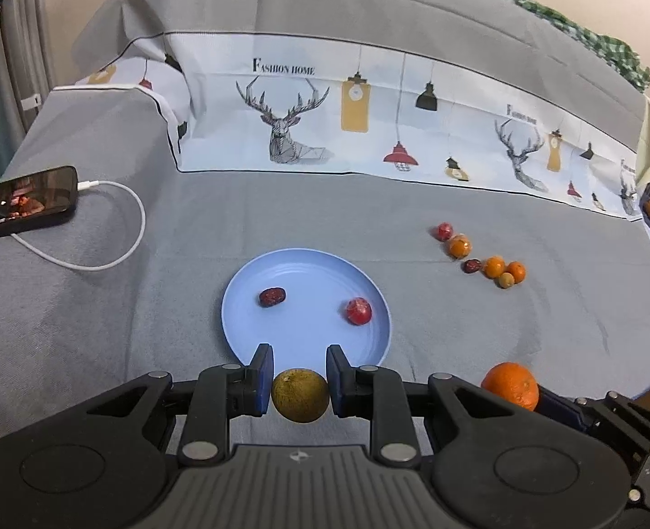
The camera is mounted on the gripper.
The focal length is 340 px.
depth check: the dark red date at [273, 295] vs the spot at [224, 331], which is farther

The dark red date at [273, 295], I'd say.

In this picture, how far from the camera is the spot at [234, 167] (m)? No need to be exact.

Maybe 0.58m.

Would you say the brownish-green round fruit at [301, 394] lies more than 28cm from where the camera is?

No.

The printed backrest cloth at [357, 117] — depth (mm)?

Its depth is about 660mm.

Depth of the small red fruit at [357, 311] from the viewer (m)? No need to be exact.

I'd say 0.40m.

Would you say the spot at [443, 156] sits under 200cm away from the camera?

Yes.

